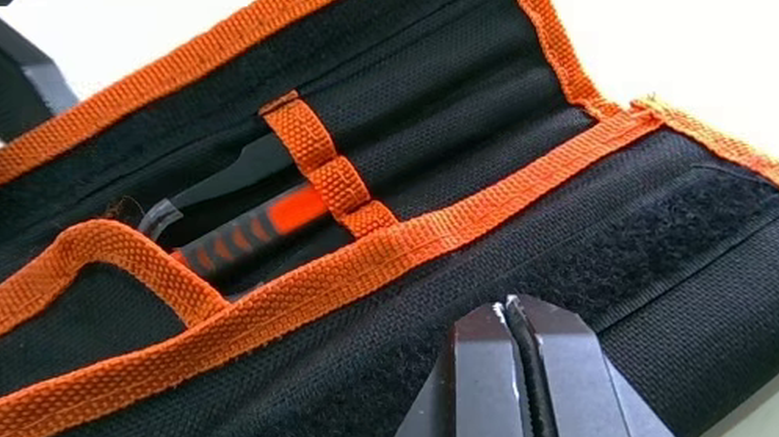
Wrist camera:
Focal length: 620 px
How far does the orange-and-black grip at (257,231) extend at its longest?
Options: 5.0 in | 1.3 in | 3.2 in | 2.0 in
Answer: 1.3 in
